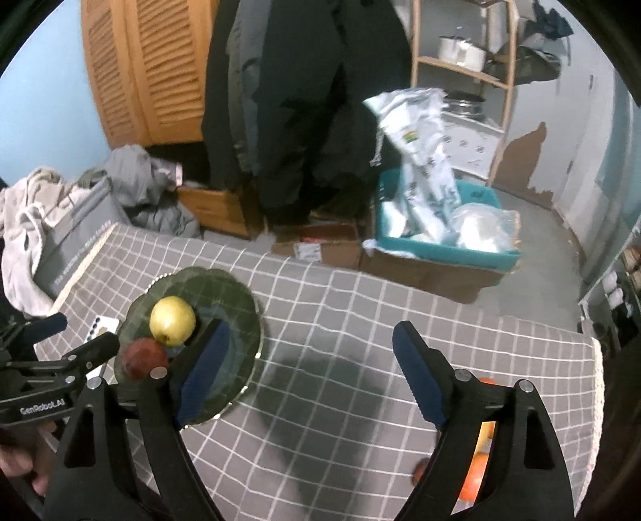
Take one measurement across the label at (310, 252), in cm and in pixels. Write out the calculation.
True span ≈ 7.8 cm
Edge pixels: (294, 252), (321, 252)
Apparent span = 321 - 294 = 27 px
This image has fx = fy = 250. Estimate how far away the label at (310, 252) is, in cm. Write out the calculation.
Distance = focal length × true span / apparent span = 250 × 7.8 / 27 = 72.2 cm
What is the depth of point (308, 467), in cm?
20.2
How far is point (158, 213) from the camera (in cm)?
80.4
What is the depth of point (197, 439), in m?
0.228
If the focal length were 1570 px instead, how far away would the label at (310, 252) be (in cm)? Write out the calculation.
Distance = focal length × true span / apparent span = 1570 × 7.8 / 27 = 453.6 cm
